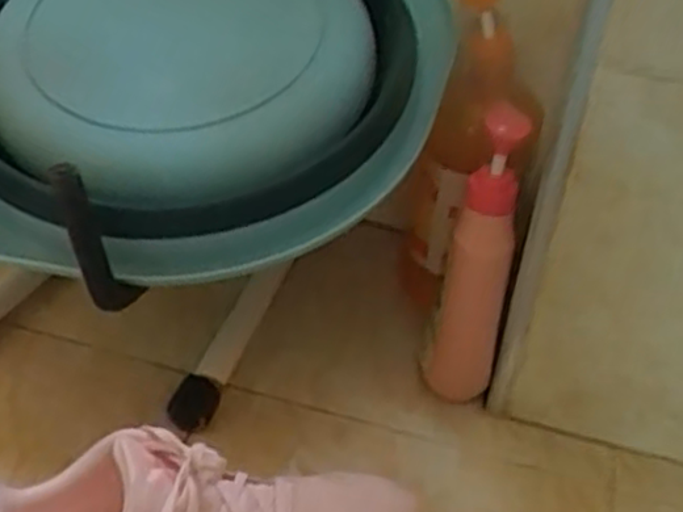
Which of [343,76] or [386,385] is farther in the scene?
[386,385]

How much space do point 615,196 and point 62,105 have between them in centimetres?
36.6

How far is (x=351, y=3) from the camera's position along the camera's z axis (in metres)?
0.665

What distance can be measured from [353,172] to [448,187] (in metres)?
0.152

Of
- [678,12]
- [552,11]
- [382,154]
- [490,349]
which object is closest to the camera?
[678,12]

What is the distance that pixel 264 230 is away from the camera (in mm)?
561

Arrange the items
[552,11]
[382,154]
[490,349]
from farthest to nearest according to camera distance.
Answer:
1. [552,11]
2. [490,349]
3. [382,154]

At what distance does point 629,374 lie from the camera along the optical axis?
63.2 cm

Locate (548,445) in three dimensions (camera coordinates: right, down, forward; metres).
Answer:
(0.157, 0.144, 0.670)

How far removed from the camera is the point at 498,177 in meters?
0.630

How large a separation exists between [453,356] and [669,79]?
25.8 centimetres

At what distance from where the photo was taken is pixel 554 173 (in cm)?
57.7

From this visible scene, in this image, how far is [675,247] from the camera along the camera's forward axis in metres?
0.577

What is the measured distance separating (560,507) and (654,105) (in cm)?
28.2

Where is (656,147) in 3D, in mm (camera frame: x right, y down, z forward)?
(195, -67, 548)

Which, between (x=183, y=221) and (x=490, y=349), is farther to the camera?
(x=490, y=349)

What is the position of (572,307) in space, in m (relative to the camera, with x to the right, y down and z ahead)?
(0.161, 0.036, 0.619)

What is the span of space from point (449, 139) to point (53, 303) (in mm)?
349

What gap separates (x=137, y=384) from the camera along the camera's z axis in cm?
69.8

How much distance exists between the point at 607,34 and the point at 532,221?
0.423ft

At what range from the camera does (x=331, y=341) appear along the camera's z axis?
2.422 feet

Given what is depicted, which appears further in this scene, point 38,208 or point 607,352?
point 607,352

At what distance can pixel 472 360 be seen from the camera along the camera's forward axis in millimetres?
670
